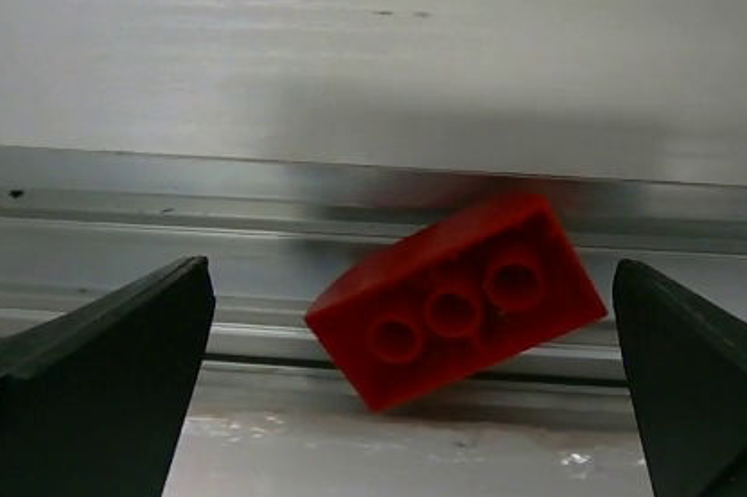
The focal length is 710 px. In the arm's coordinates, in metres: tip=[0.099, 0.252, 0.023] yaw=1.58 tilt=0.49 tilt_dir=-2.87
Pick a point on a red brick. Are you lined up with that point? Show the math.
Red brick: at (455, 323)
Going straight down, the gripper lands at: (416, 260)
Error right in the picture: about 0.009 m
Error up in the picture: about -0.016 m
Picture right, in the arm's axes = (cos(yaw), sin(yaw)) = (cos(1.58), sin(1.58)) = (-0.009, 1.000)
Picture up, in the arm's axes = (-sin(yaw), cos(yaw)) = (-1.000, -0.009)
Move = error right * picture right + error up * picture up = 0.009 * (-0.009, 1.000) + (-0.016) * (-1.000, -0.009) = (0.016, 0.009) m
Target = tip + move = (0.099, 0.252) + (0.016, 0.009) = (0.115, 0.261) m
Distance to move = sqrt(0.016^2 + 0.009^2) = 0.018 m
Lined up (within 0.02 m)? 0.018 < 0.02, so yes
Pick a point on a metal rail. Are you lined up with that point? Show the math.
Metal rail: at (63, 212)
Going straight down, the gripper lands at: (416, 260)
Error right in the picture: about -0.090 m
Error up in the picture: about 0.002 m
Picture right, in the arm's axes = (cos(yaw), sin(yaw)) = (cos(1.58), sin(1.58)) = (-0.009, 1.000)
Picture up, in the arm's axes = (-sin(yaw), cos(yaw)) = (-1.000, -0.009)
Move = error right * picture right + error up * picture up = -0.090 * (-0.009, 1.000) + 0.002 * (-1.000, -0.009) = (-0.001, -0.090) m
Target = tip + move = (0.099, 0.252) + (-0.001, -0.090) = (0.098, 0.162) m
Distance to move = sqrt((-0.001)^2 + (-0.090)^2) = 0.090 m
Lined up (within 0.02 m)? 0.090 >= 0.02, so no
